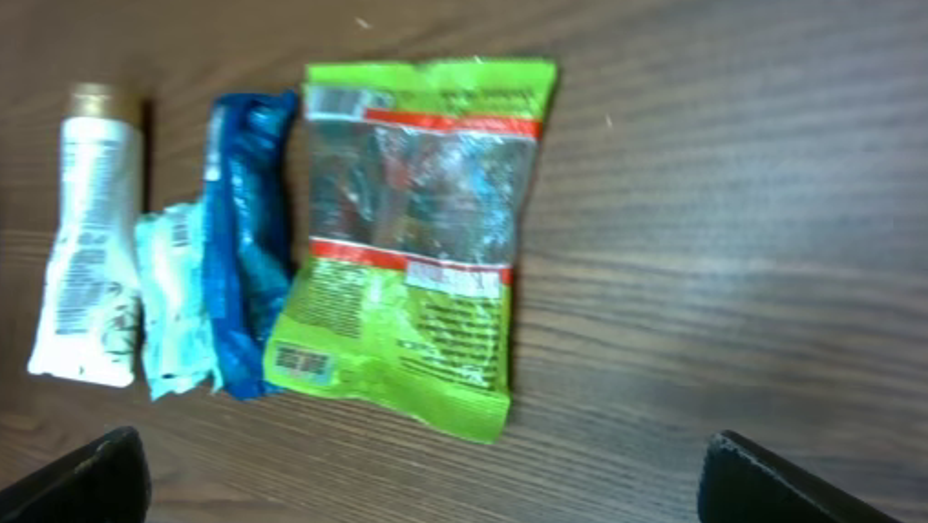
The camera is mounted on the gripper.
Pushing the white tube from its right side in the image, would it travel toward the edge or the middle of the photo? The edge
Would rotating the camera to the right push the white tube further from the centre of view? Yes
